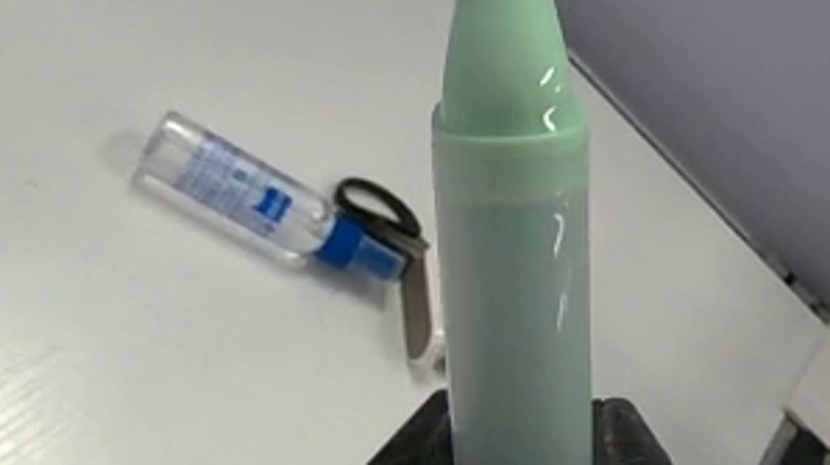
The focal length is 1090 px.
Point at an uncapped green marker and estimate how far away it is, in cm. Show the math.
Position in the image: (516, 226)
Opposite edges: (444, 317), (589, 314)
Apparent span = sqrt((589 - 444)**2 + (317 - 314)**2) = 145 px
Real span ~ 1.4 cm
Depth = focal length * real span / apparent span = 1090 * 1.4 / 145 = 10.5 cm
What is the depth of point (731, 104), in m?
0.842
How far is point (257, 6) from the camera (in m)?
0.627
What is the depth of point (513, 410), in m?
0.106
